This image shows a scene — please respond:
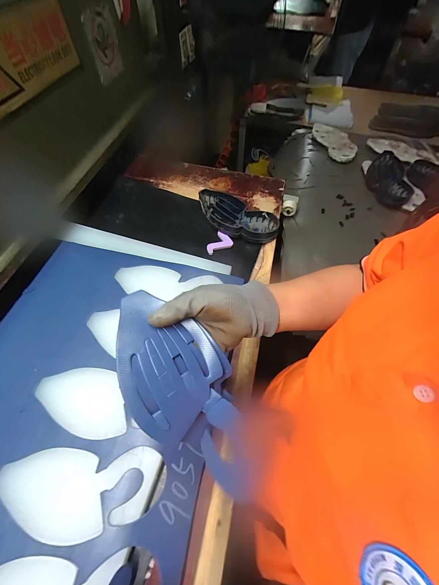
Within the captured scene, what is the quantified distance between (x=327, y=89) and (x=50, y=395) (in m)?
1.956

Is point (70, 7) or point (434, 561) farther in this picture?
point (70, 7)

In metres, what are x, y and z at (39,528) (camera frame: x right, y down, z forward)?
(-0.230, 0.301, 0.309)

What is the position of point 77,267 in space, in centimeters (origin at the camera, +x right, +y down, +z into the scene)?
(-29.8, -5.2, 50.7)

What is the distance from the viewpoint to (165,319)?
0.249 meters

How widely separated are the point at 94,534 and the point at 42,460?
0.395 feet

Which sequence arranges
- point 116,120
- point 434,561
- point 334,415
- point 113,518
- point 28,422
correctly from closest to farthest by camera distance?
point 434,561
point 334,415
point 113,518
point 28,422
point 116,120

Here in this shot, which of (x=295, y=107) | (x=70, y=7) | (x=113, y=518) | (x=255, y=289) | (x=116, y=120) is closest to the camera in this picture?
(x=255, y=289)

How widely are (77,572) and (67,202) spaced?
1.972 feet

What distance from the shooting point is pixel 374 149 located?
923 millimetres

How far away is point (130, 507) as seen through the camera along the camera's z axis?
320mm

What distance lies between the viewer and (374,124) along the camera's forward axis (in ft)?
4.150

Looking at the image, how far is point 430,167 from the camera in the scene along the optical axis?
80.7 cm

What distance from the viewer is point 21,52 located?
0.390m

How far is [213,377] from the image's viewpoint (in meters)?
0.253

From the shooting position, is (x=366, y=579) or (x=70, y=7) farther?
(x=70, y=7)

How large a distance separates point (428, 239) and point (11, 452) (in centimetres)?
58.7

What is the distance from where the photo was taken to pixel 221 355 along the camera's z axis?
0.266m

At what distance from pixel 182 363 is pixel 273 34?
171.5 cm

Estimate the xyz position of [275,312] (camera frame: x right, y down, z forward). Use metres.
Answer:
(0.065, 0.023, 0.281)

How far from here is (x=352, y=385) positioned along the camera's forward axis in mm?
202

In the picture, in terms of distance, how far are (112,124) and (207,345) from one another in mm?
656

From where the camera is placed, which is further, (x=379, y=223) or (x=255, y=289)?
(x=379, y=223)
